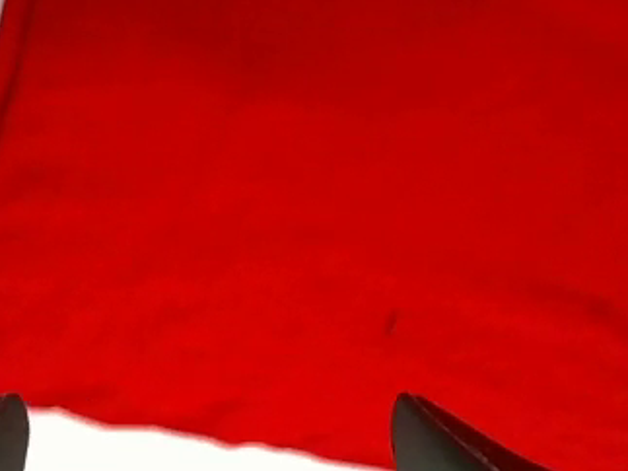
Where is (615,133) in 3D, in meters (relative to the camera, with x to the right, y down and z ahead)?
(0.079, -0.026, 0.217)

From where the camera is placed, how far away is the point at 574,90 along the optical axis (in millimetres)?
206

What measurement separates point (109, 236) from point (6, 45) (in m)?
0.067

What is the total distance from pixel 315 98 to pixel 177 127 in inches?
1.42

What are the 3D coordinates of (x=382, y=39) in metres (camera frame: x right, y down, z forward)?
(0.015, -0.045, 0.189)

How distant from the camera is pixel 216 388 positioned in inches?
11.42

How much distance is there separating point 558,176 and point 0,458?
0.553 feet

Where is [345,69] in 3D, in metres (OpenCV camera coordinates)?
(0.007, -0.040, 0.193)

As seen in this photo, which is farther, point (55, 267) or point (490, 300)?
point (490, 300)

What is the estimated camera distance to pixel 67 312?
24.8 cm

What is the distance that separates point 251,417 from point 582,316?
0.426 ft

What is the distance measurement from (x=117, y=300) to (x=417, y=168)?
104 mm

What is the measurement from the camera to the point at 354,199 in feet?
0.736

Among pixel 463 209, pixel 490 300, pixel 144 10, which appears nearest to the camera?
pixel 144 10

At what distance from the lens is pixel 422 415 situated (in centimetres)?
12.9

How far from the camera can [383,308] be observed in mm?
262

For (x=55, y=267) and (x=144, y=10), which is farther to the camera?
(x=55, y=267)

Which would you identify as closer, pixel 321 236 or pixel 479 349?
pixel 321 236

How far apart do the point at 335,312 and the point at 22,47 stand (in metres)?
0.133

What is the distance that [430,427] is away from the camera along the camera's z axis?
0.408 ft

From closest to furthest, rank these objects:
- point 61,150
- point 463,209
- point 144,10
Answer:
point 144,10 < point 61,150 < point 463,209

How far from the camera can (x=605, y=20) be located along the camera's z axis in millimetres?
192

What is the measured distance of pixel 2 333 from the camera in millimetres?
253
